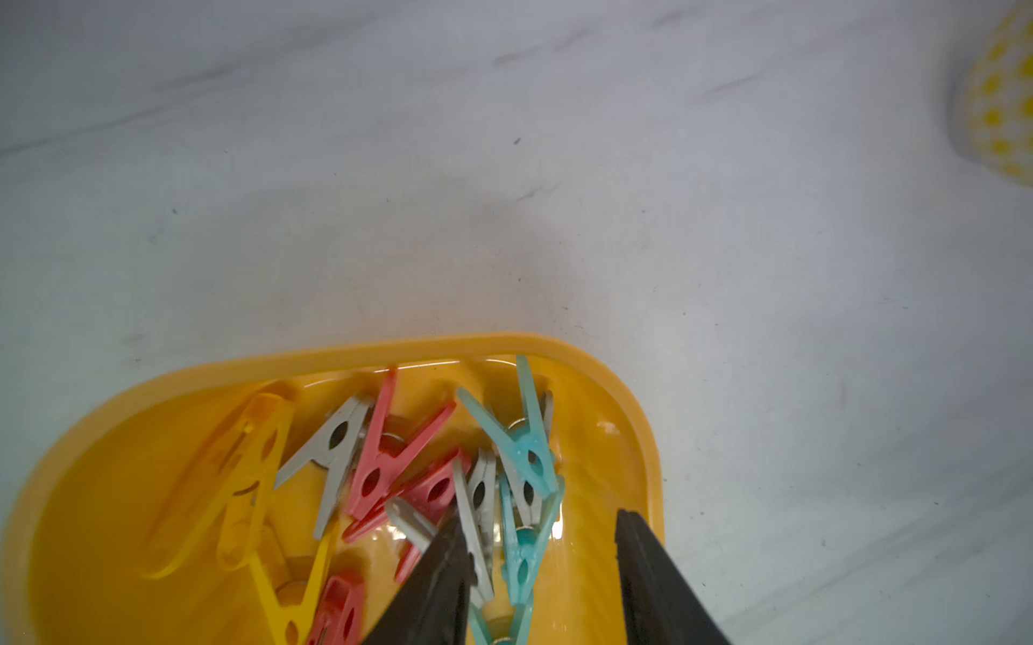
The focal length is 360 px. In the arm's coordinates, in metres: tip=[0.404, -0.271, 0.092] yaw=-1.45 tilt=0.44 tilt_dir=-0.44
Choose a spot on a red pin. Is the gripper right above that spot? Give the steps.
Red pin: pixel (339, 612)
Spot straight below the gripper: (496, 442)
Error right in the picture ≈ -0.063 m
Error up in the picture ≈ -0.062 m
Picture right, in the arm's axes = (cos(yaw), sin(yaw)) = (cos(-1.45), sin(-1.45)) = (0.121, -0.993)
Picture up, in the arm's axes = (-sin(yaw), cos(yaw)) = (0.993, 0.121)
Move = error right × picture right + error up × picture up = -0.063 × (0.121, -0.993) + (-0.062) × (0.993, 0.121) = (-0.069, 0.055) m
New position = tip + move = (0.404, -0.271) + (-0.069, 0.055) = (0.335, -0.216) m
Distance to move = √((-0.069)² + 0.055²) = 0.088 m
Lined up (within 0.02 m)? 0.088 ≥ 0.02, so no
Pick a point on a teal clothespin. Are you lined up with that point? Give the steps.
Teal clothespin: pixel (525, 543)
Spot straight below the gripper: (496, 442)
Error right in the picture ≈ 0.013 m
Error up in the picture ≈ -0.045 m
Picture right, in the arm's axes = (cos(yaw), sin(yaw)) = (cos(-1.45), sin(-1.45)) = (0.121, -0.993)
Picture up, in the arm's axes = (-sin(yaw), cos(yaw)) = (0.993, 0.121)
Move = error right × picture right + error up × picture up = 0.013 × (0.121, -0.993) + (-0.045) × (0.993, 0.121) = (-0.043, -0.018) m
New position = tip + move = (0.404, -0.271) + (-0.043, -0.018) = (0.361, -0.289) m
Distance to move = √((-0.043)² + (-0.018)²) = 0.047 m
Lined up (within 0.02 m)? 0.047 ≥ 0.02, so no
